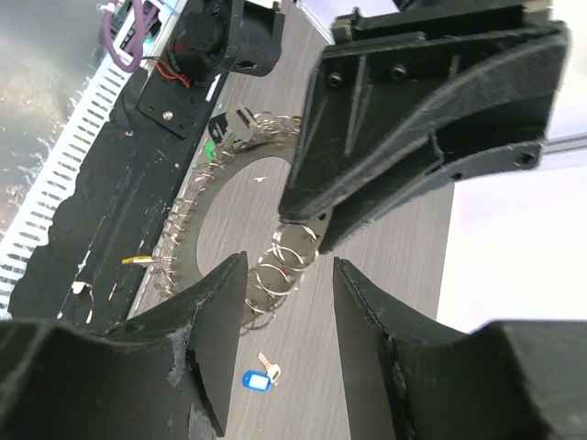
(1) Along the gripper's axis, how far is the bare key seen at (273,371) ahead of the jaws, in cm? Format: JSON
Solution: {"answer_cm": 8.4}
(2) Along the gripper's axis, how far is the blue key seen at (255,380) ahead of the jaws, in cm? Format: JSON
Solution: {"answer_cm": 6.6}
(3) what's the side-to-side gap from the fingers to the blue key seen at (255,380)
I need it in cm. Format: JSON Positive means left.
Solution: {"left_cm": 5.3}
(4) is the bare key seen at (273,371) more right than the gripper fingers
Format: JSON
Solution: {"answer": false}
